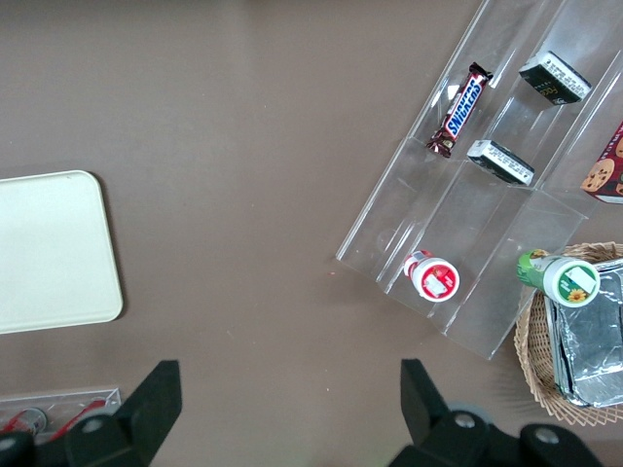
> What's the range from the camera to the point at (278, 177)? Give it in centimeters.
Approximately 61 centimeters
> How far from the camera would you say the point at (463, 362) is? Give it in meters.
Approximately 0.65 meters
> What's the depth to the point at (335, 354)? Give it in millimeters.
Approximately 644 millimeters
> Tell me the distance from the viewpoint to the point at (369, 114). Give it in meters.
Approximately 0.60 meters
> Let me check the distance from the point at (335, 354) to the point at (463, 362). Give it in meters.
Approximately 0.21 meters
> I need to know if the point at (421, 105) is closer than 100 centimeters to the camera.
Yes
